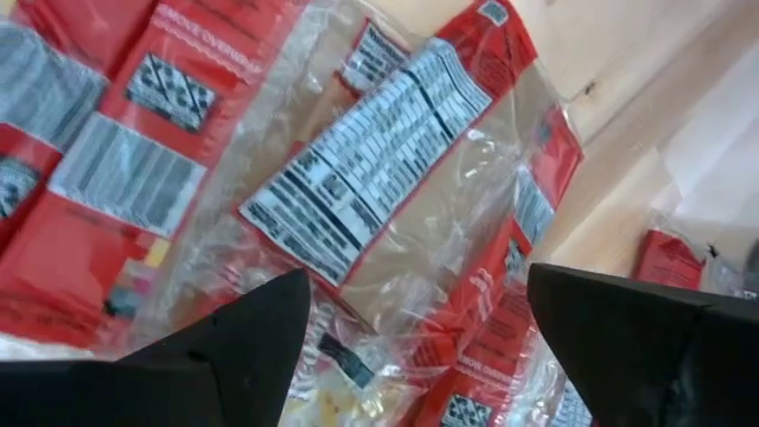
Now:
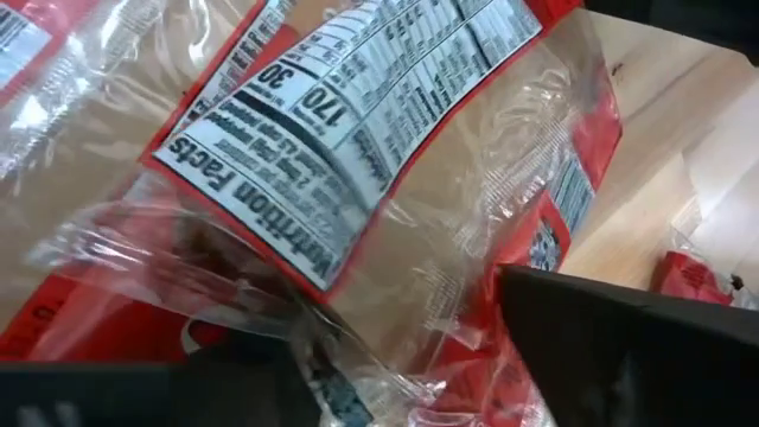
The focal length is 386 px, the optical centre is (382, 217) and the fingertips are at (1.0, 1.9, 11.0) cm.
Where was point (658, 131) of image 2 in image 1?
[631, 132]
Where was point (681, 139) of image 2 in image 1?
[653, 136]
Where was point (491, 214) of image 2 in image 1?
[463, 238]
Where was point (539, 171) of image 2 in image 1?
[502, 202]
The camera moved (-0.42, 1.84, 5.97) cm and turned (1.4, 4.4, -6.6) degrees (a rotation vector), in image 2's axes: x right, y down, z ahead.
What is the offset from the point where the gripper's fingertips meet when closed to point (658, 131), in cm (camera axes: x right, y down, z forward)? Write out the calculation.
Same point in image 1: (631, 132)
Lens distortion: small
Corrected for the turn = (631, 132) rotated by (-1.4, -4.4, 6.6) degrees = (597, 171)
Disparity in x = 597 - 658 = -61 px
Pixels from centre = 597 - 382 = 215 px
Depth = (focal length × move right - pixels from centre × move ahead) / disparity = (386 × (-0.42) - 215 × 5.97) / (-61) = (-162.12 - 1283.55) / (-61) = -1445.67 / (-61) = 23.7 cm
Right of the camera ≈ 17.2 cm
Down from the camera ≈ -5.4 cm
From the fingertips = (right, down, depth) - fingertips = (17.2, -5.4, 23.7) - (1.0, 1.9, 11.0) = (16.2, -7.3, 12.7) cm
Between the fingers? no
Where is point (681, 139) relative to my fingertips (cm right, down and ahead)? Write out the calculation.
Same point in image 1: (653, 136)
Lens distortion: small
Corrected for the turn = (653, 136) rotated by (-1.4, -4.4, 6.6) degrees = (617, 178)
Disparity in x = 617 - 681 = -64 px
Pixels from centre = 617 - 382 = 235 px
Depth = (focal length × move right - pixels from centre × move ahead) / disparity = (386 × (-0.42) - 235 × 5.97) / (-64) = (-162.12 - 1402.95) / (-64) = -1565.07 / (-64) = 24.5 cm
Right of the camera ≈ 19.3 cm
Down from the camera ≈ -5.0 cm
From the fingertips = (right, down, depth) - fingertips = (19.3, -5.0, 24.5) - (1.0, 1.9, 11.0) = (18.3, -6.9, 13.5) cm
Between the fingers? no
